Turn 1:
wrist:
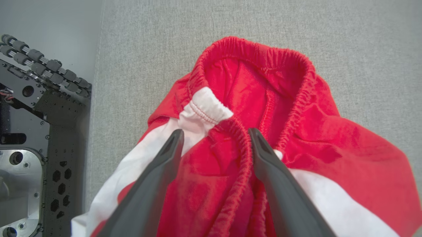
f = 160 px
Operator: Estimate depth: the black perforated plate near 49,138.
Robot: ~33.0 centimetres.
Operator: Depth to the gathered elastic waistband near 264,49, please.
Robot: ~11.1 centimetres.
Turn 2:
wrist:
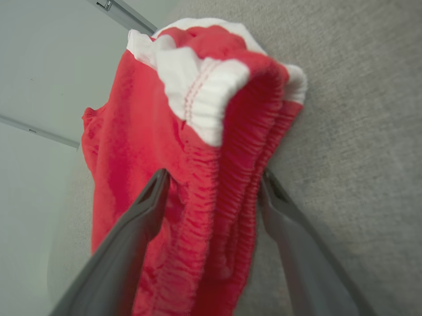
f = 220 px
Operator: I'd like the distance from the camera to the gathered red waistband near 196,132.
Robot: ~6.9 centimetres.
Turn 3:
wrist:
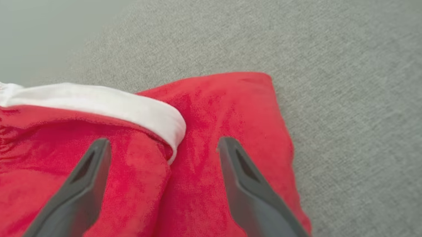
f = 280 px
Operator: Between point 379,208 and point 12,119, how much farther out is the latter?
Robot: ~2.8 centimetres.
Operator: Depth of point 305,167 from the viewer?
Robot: ~14.1 centimetres.
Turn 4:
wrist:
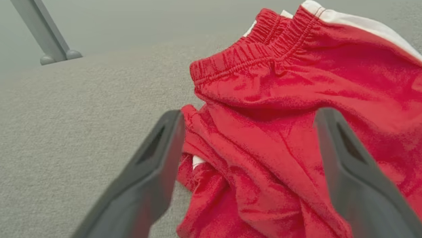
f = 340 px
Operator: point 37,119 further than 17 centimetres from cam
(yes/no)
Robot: Yes.
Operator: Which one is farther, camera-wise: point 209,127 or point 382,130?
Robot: Point 209,127.
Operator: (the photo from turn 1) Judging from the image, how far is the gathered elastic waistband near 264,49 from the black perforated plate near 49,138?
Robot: ~44.6 centimetres.
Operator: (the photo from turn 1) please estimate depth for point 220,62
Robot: ~13.5 centimetres.
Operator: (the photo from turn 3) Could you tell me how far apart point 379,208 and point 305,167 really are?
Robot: ~3.2 centimetres.
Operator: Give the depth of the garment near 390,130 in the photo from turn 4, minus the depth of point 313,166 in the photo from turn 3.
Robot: 3.6 centimetres.
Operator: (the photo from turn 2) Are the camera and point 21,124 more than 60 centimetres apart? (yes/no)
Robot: Yes.
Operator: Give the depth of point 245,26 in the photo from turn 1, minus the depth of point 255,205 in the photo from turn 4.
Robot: -3.5 centimetres.
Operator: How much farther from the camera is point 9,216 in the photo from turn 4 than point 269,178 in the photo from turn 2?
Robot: 18.1 centimetres.
